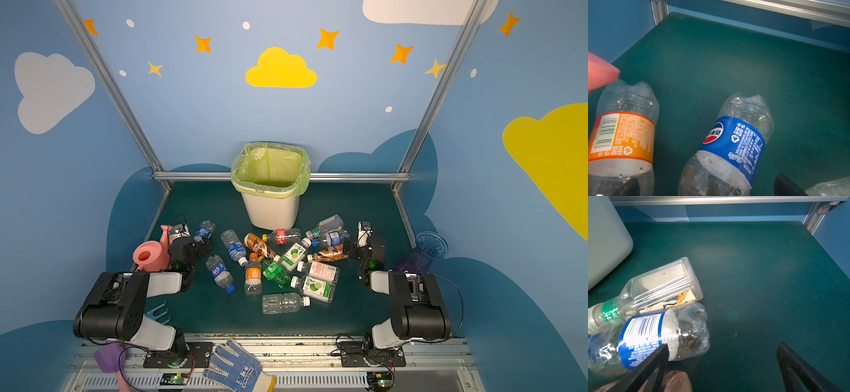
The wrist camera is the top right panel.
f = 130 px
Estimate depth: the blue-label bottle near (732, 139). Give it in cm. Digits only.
11.9
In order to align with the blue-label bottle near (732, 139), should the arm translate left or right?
right
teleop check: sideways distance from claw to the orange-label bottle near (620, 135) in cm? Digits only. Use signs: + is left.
+7.0
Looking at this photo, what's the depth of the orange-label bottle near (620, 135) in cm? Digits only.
11.2
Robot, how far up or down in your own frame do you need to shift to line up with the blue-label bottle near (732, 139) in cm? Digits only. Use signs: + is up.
+0.7
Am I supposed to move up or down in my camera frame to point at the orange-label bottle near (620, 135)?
up
